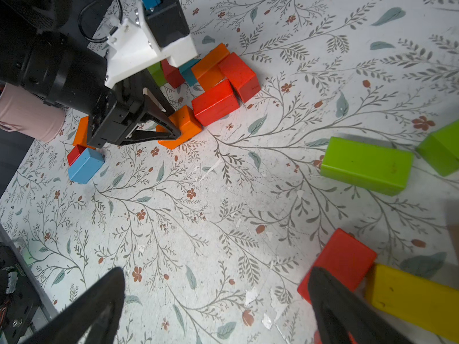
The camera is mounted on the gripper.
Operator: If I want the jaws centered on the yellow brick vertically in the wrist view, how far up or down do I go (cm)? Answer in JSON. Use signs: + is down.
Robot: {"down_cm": 4.1}
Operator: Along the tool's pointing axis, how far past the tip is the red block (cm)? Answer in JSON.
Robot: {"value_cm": 4.3}
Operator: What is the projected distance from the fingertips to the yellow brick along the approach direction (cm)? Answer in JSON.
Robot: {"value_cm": 1.4}
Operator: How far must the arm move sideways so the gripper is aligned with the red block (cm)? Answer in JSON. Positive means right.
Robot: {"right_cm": 9.1}
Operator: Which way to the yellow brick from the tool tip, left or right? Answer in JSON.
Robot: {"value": "right"}
